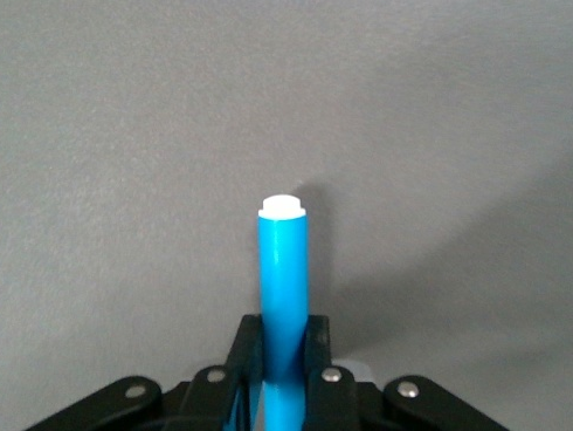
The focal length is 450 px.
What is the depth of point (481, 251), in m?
0.163
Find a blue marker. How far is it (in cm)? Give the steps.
Pixel: (282, 281)
Opposite edges: (264, 331), (304, 331)
Apparent span = 304 - 264 = 40 px
True span ≈ 1.3 cm
Depth = focal length × true span / apparent span = 450 × 1.3 / 40 = 14.6 cm
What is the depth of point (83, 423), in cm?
9.9
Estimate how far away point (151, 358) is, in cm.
17.2
